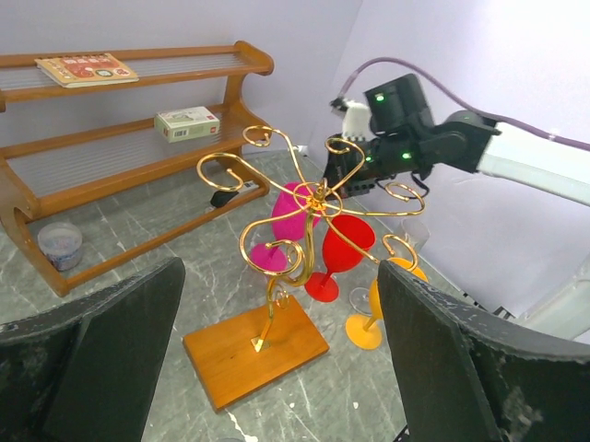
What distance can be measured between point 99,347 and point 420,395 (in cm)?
9.2

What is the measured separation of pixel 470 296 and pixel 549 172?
0.566 metres

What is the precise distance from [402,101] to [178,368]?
0.490m

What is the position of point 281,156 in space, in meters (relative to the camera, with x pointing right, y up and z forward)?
(-0.036, 0.198, 1.064)

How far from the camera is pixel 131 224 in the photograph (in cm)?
70.4

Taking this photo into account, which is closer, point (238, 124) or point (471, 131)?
point (471, 131)

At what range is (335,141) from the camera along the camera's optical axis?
0.559 metres

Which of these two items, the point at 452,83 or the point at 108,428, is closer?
the point at 108,428

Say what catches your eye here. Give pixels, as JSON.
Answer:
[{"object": "pink wine glass", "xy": [287, 230]}, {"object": "gold wire wine glass rack", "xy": [314, 198]}]

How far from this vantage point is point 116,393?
10.1 centimetres

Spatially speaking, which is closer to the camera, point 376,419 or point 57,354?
point 57,354

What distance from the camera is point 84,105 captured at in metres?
0.637

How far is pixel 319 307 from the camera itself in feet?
2.273

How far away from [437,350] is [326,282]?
24.89 inches

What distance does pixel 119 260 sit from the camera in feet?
2.024

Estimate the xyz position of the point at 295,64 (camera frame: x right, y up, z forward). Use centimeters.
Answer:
(0.4, 39.9, 90.4)

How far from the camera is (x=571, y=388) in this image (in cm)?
5.3

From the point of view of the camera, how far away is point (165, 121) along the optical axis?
66.0 cm
